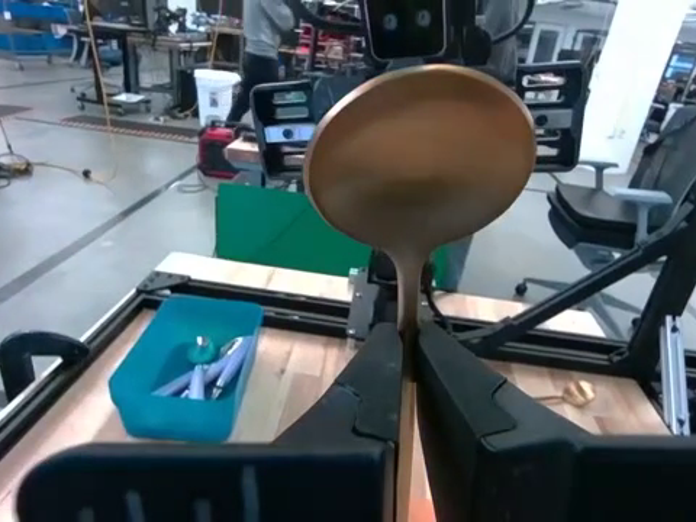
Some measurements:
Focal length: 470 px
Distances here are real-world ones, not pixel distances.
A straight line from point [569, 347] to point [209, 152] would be 3588 millimeters long.
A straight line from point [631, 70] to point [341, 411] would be 4534 millimeters long.
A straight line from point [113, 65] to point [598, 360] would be 6182 millimeters long.
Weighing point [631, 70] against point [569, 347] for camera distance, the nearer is point [569, 347].
